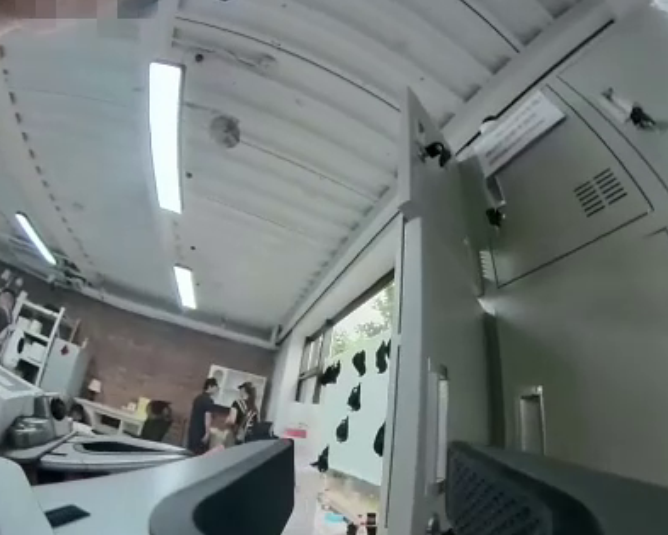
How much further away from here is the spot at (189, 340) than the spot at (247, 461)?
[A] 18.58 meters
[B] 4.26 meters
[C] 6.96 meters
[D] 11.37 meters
[B]
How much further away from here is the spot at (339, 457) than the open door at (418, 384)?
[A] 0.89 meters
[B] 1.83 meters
[B]
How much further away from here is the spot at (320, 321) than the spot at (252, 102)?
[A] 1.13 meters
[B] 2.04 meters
[B]
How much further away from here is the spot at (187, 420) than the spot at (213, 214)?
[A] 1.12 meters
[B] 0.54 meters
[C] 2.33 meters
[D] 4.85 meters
[A]
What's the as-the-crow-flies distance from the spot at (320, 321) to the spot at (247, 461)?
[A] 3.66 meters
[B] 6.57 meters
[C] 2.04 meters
[A]
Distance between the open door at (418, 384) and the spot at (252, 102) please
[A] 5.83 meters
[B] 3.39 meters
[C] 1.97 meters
[C]
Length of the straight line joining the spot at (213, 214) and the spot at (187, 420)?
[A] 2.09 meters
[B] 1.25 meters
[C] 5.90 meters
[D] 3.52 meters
[D]
